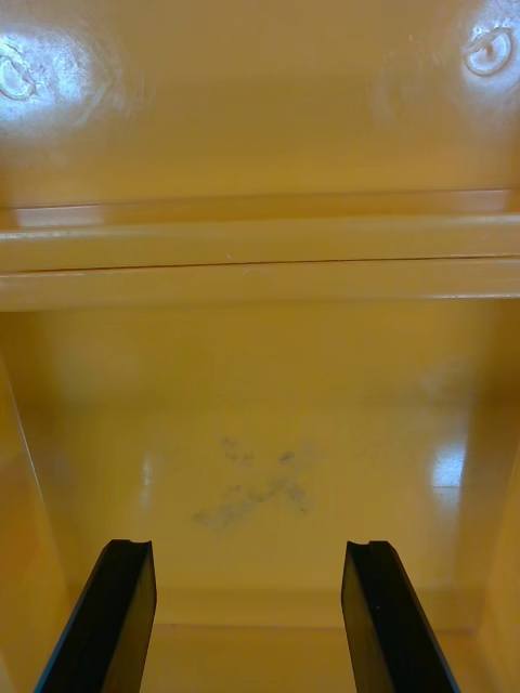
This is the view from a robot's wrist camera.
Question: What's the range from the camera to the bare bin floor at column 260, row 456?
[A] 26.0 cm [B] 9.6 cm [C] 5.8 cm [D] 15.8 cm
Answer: [A] 26.0 cm

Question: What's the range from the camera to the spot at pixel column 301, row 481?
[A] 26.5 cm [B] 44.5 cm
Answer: [A] 26.5 cm

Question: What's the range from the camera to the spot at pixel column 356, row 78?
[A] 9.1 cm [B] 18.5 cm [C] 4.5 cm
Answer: [B] 18.5 cm

